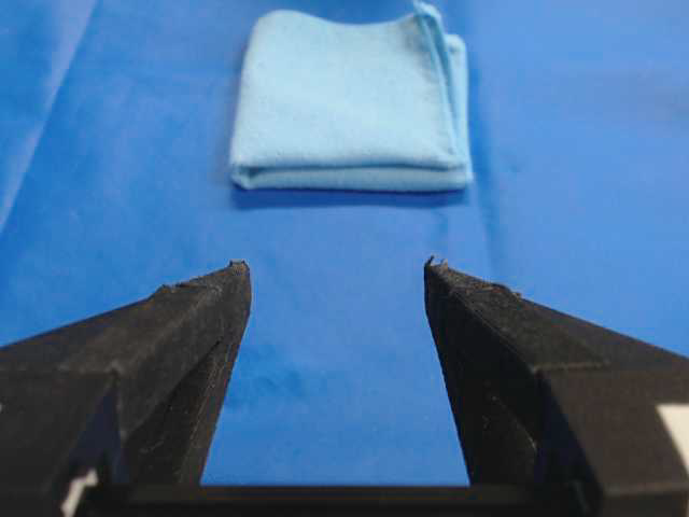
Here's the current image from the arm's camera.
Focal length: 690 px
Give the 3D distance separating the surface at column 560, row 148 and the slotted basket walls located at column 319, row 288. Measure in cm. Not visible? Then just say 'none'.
none
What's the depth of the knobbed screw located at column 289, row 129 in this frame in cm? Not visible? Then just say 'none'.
none
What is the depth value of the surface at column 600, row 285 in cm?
35.9 cm
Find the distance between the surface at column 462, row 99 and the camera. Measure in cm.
44.3 cm
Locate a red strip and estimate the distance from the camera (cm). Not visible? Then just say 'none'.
none
